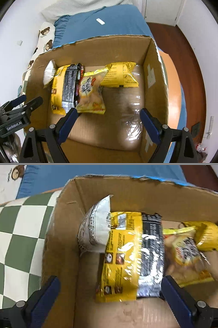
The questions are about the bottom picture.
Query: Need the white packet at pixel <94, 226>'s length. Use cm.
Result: 7.3cm
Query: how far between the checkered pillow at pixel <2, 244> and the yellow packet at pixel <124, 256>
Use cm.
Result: 27.2cm
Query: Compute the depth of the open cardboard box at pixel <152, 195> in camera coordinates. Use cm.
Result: 18.7cm
